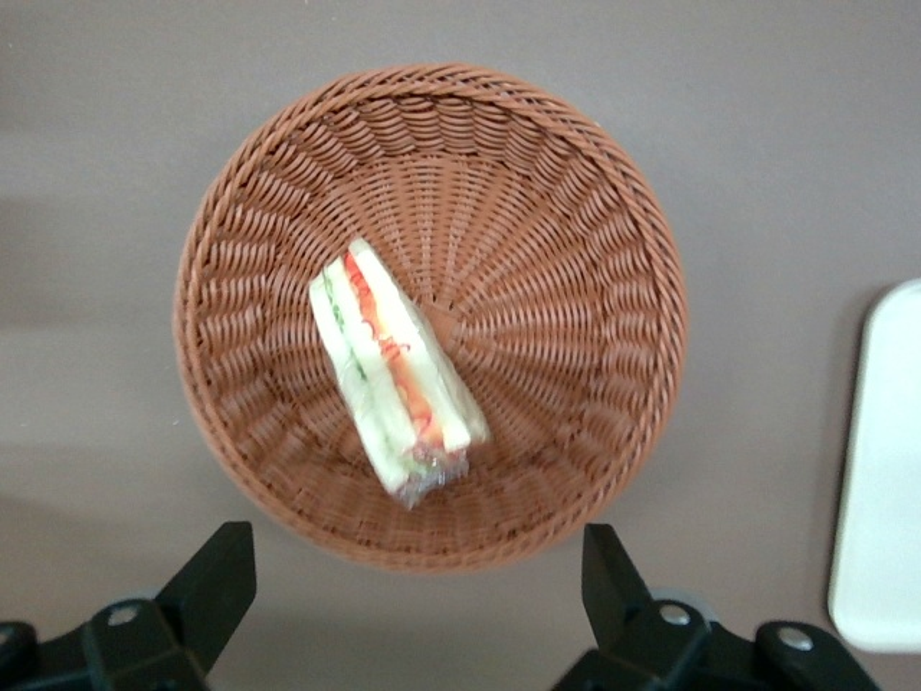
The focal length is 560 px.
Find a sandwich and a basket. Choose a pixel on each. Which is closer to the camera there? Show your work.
Sandwich: pixel (392, 373), depth ≈ 27.8 cm
Basket: pixel (576, 216), depth ≈ 34.4 cm
Depths: 27.8 < 34.4
Closer: sandwich
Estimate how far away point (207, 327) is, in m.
0.327
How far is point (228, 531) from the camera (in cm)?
13.9
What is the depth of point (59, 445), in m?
0.385
